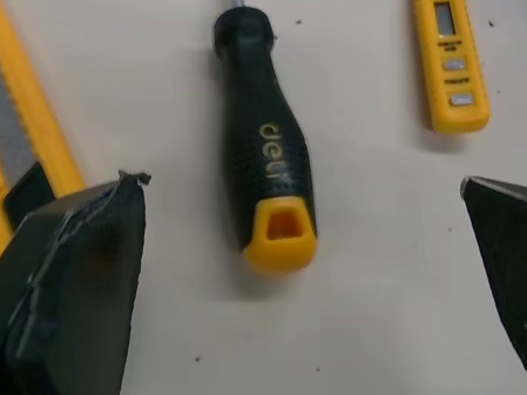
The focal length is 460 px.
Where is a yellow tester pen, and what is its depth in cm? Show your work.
Position in the image: (459, 102)
Edges: (415, 16), (466, 8)
Apparent size = sqrt((466 - 415)^2 + (16 - 8)^2) = 52 px
Actual size: about 2.0 cm
Distance from the camera = focal length * actual size / apparent size = 460 * 2.0 / 52 = 17.7 cm
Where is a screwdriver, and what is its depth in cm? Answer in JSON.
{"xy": [265, 153], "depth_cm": 13.7}
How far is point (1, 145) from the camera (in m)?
0.138
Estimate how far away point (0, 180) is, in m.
0.134
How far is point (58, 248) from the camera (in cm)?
6.2
